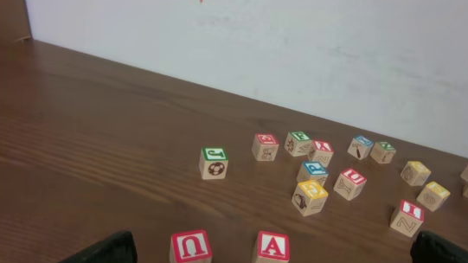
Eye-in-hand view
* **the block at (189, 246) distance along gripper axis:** 10.9 centimeters
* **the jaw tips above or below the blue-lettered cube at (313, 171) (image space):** below
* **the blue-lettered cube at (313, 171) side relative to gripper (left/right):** right
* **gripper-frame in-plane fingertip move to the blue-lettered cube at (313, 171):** right by 5.7 centimeters, then down by 12.7 centimeters
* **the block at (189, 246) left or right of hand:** left
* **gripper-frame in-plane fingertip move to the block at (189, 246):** left by 7.0 centimeters, then down by 11.0 centimeters
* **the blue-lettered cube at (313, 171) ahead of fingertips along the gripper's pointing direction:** 26.1 centimeters
